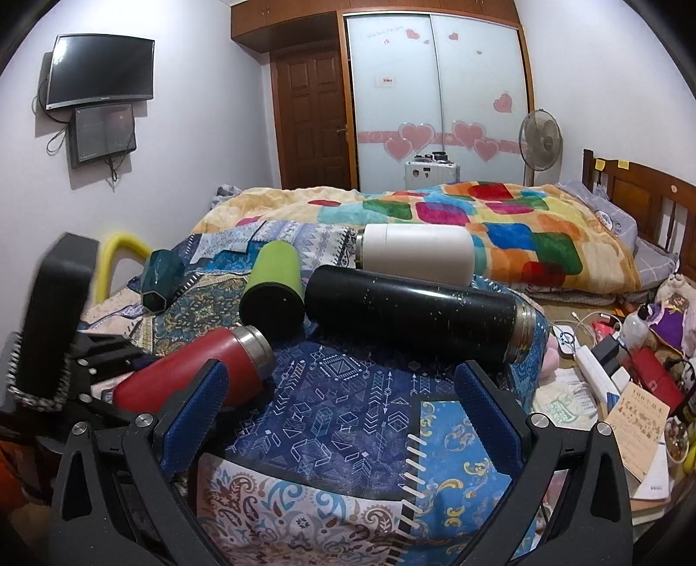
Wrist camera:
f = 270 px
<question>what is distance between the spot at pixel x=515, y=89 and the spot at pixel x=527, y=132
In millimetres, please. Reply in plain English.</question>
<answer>The estimated distance from the spot at pixel x=527, y=132 to the spot at pixel x=515, y=89 is 712 mm.</answer>
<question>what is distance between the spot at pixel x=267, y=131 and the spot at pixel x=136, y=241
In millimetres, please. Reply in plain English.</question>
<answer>The estimated distance from the spot at pixel x=136, y=241 to the spot at pixel x=267, y=131 is 2033 mm.</answer>
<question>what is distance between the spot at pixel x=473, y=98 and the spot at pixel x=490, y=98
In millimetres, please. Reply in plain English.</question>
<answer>The estimated distance from the spot at pixel x=490, y=98 to the spot at pixel x=473, y=98 is 154 mm.</answer>
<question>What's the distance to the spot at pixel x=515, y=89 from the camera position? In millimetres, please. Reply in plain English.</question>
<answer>The spot at pixel x=515, y=89 sits 1339 mm from the camera.</answer>
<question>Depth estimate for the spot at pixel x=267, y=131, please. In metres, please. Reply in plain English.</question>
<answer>The estimated depth of the spot at pixel x=267, y=131 from the camera is 2.494 m.</answer>
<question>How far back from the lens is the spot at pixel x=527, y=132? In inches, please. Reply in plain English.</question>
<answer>From the lens, the spot at pixel x=527, y=132 is about 44.8 in away.</answer>
